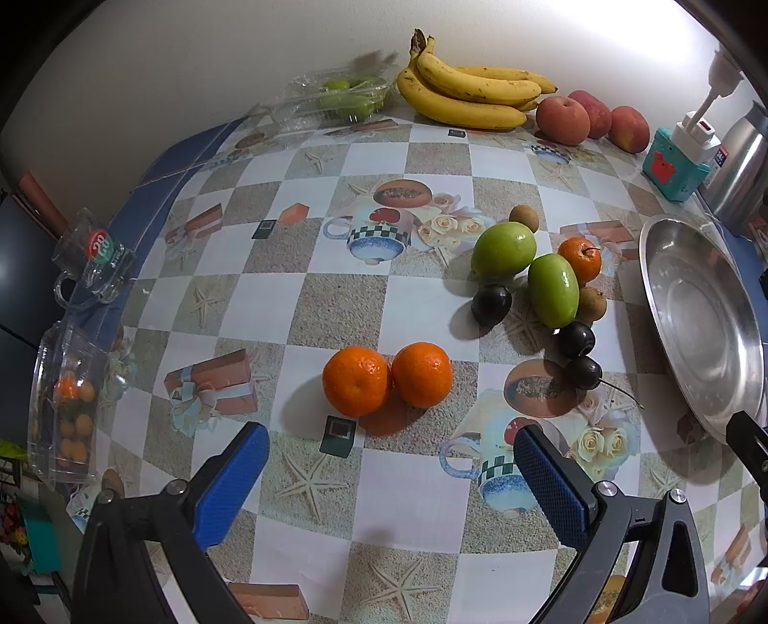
farther from viewpoint the brown fruit at pixel column 521, row 213 vs the smaller orange fruit at pixel column 422, row 373 = the brown fruit
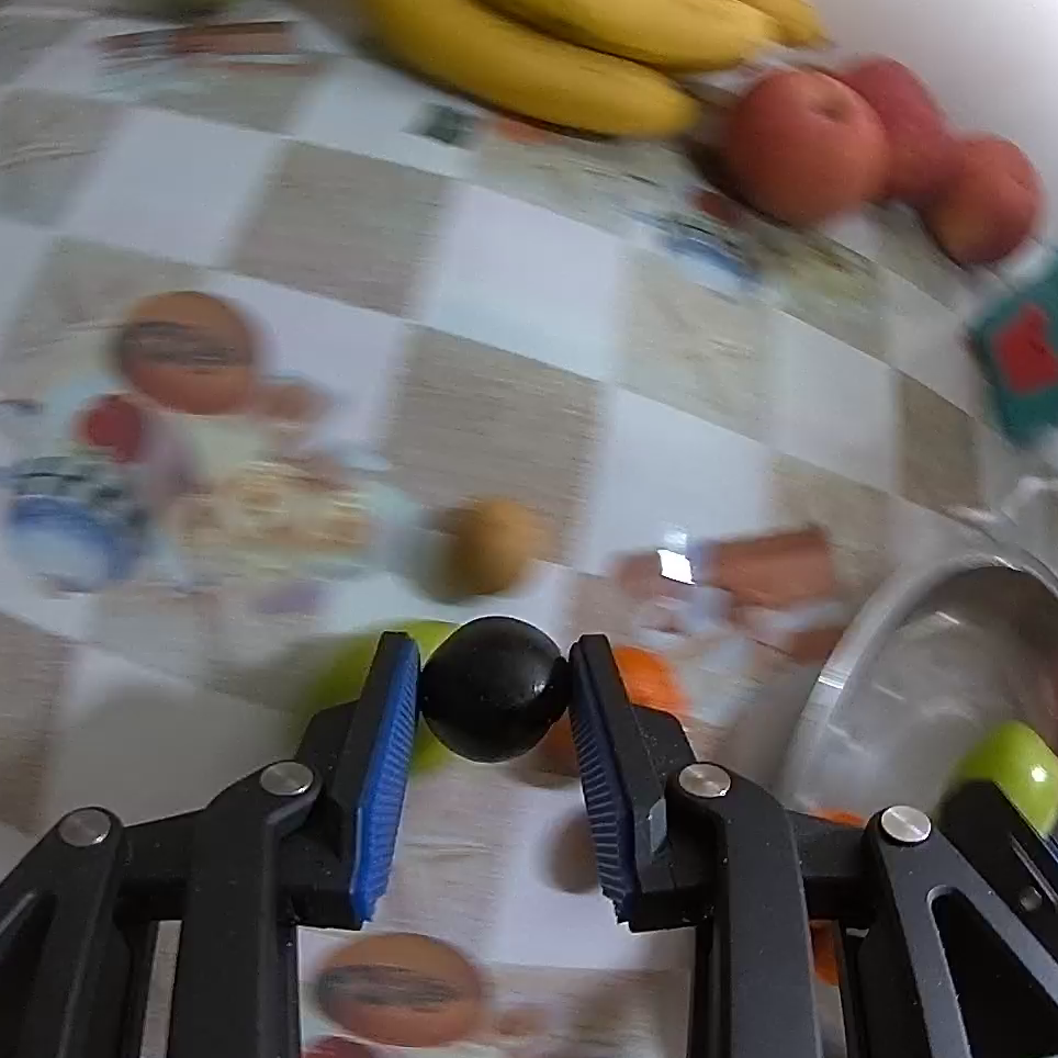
farther from viewpoint the steel bowl vs the dark round fruit = the steel bowl
